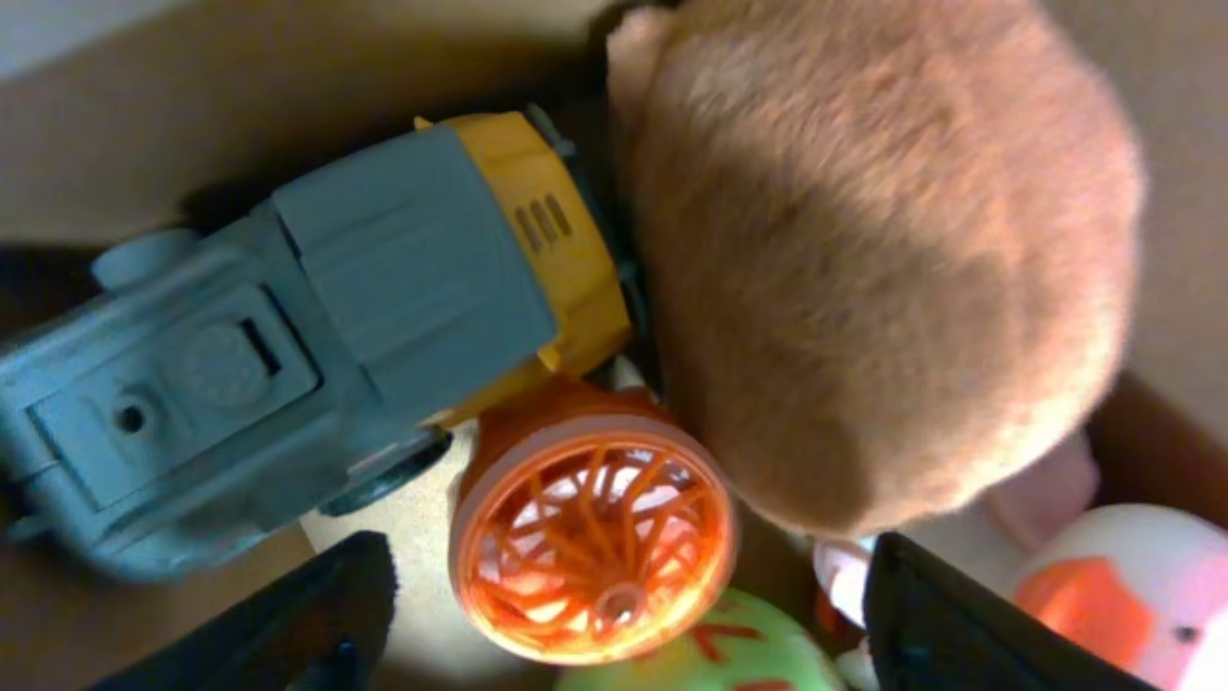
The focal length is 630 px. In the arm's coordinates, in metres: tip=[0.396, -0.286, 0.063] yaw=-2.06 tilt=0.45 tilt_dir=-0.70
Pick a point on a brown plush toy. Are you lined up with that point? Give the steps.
Brown plush toy: pixel (885, 181)
Spot straight below the gripper: (608, 550)
Error right in the picture ≈ 0.033 m
Error up in the picture ≈ 0.056 m
Picture right, in the arm's axes = (cos(yaw), sin(yaw)) = (cos(-2.06), sin(-2.06)) = (-0.470, -0.883)
Picture up, in the arm's axes = (-sin(yaw), cos(yaw)) = (0.883, -0.470)
Move = error right · picture right + error up · picture up = 0.033 · (-0.470, -0.883) + 0.056 · (0.883, -0.470) = (0.034, -0.055) m
New position = tip + move = (0.396, -0.286) + (0.034, -0.055) = (0.430, -0.341) m
Distance to move = √(0.034² + (-0.055)²) = 0.065 m
Lined up (within 0.02 m)? 0.065 ≥ 0.02, so no
